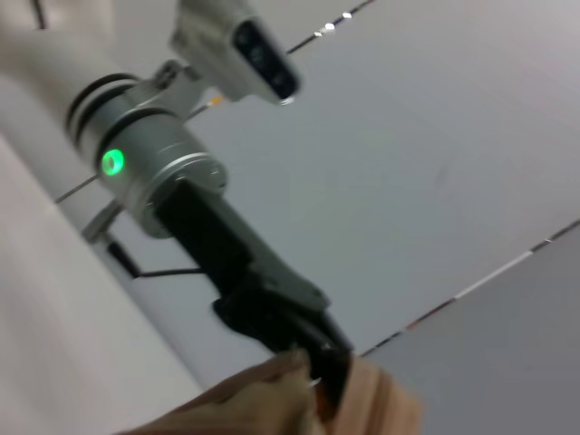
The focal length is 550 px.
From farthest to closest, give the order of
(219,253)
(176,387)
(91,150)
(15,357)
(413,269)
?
(413,269) → (176,387) → (15,357) → (91,150) → (219,253)

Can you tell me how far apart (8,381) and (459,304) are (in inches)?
21.82

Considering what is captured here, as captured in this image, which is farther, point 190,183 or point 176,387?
point 176,387

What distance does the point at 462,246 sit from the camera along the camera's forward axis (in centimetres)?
75.4

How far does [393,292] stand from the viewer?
0.764 metres

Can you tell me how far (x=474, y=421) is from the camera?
0.574 m

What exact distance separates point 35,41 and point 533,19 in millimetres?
575

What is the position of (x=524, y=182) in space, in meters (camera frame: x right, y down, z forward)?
(0.303, -0.048, 0.735)

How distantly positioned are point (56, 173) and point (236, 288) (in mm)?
490

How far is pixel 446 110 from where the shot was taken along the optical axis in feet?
2.298

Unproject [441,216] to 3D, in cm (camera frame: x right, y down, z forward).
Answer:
(19.5, -0.4, 73.9)

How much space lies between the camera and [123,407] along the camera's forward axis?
0.520 m

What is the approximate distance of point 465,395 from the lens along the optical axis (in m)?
0.611

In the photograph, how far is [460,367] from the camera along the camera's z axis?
649mm

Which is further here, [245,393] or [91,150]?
[91,150]

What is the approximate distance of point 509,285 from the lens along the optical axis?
2.389ft

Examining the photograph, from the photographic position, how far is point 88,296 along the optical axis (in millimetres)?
582

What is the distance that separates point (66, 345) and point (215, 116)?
0.321 metres

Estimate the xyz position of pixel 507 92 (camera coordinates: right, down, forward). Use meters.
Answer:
(0.268, -0.160, 0.700)

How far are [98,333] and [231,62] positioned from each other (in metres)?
0.356

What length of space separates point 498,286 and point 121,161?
0.579m

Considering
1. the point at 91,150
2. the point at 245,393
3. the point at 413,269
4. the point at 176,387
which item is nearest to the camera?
the point at 245,393

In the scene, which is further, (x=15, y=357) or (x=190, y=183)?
(x=15, y=357)
